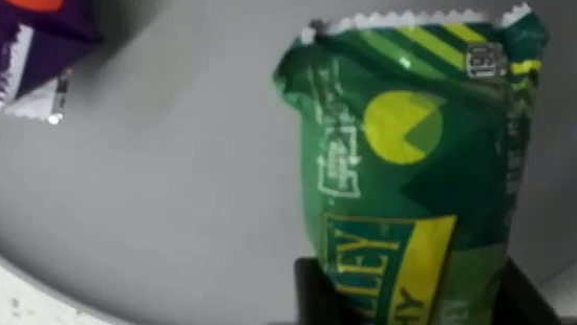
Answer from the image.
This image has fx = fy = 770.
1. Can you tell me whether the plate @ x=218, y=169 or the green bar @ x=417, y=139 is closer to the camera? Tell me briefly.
The green bar sits closer.
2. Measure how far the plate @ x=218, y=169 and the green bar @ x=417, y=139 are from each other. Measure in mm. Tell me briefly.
That's roughly 111 millimetres.
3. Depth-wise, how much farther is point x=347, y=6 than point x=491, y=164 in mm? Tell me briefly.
Around 84 millimetres, I think.
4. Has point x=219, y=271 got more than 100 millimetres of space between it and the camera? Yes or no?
Yes.
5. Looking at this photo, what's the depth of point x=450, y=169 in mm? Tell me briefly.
About 136 millimetres from the camera.
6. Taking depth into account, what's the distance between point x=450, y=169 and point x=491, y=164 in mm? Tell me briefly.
I get 8 millimetres.
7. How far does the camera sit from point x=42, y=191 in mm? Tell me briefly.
That's 232 millimetres.
